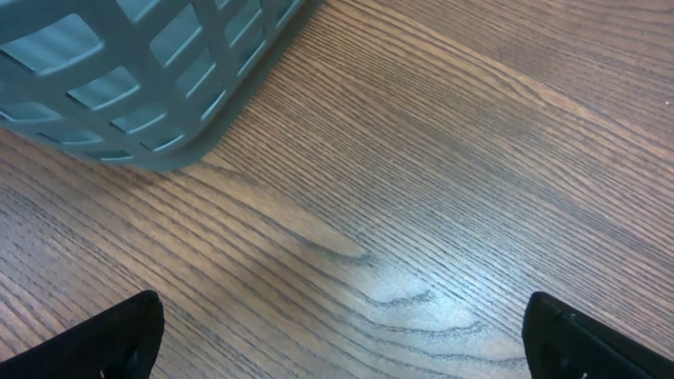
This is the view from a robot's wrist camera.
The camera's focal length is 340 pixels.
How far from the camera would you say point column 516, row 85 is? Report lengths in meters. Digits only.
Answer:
0.230
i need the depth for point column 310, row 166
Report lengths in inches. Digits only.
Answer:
8.3
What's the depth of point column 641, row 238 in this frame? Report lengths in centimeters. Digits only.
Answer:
19.7
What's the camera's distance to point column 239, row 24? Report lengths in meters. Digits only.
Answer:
0.161
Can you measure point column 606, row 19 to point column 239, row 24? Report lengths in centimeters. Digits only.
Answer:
26.3
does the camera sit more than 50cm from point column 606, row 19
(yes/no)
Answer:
no
